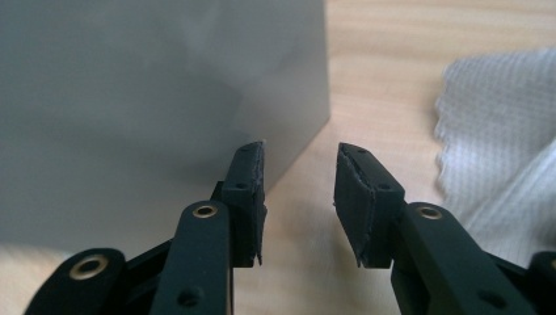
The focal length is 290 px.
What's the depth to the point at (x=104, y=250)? Maybe 5.9 centimetres.
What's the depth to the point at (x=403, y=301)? Maybe 6.6 centimetres.
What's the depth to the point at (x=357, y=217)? Maybe 8.0 centimetres.
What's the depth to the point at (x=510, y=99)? Maybe 10.8 centimetres.
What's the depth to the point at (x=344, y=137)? Maybe 14.4 centimetres.
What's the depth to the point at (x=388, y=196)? Maybe 7.0 centimetres.
